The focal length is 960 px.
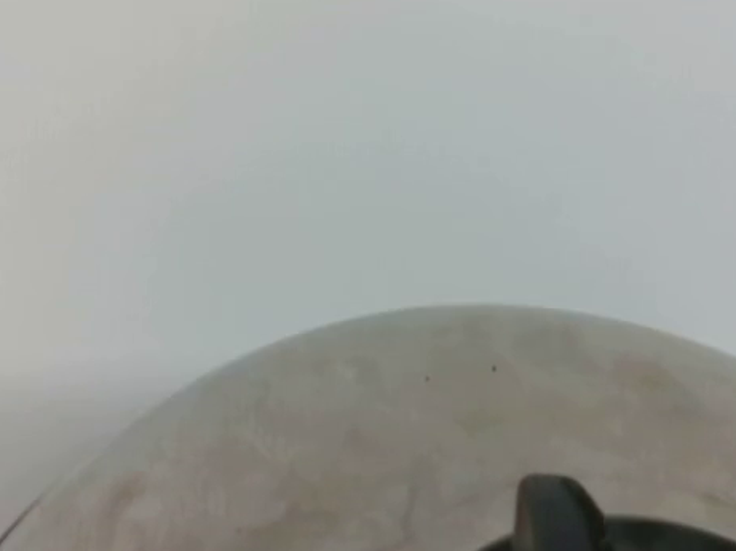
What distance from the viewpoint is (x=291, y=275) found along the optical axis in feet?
1.26

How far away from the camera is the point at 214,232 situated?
1.203 feet

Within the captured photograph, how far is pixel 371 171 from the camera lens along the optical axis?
37.5 centimetres

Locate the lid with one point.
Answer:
[318,471]

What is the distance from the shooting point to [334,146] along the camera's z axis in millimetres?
369

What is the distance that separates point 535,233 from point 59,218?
0.624ft

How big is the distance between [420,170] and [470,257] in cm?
4.7

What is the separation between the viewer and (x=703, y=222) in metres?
0.42

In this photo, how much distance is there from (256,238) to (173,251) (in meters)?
0.03

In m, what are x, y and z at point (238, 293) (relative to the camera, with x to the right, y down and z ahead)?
(-0.052, 0.007, 0.383)

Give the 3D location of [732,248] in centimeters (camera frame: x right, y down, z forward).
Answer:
(16.1, -1.2, 43.6)

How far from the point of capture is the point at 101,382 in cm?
38.9

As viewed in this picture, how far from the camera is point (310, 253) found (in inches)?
15.03

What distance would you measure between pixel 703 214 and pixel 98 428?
27.4cm

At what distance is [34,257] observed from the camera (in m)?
0.35
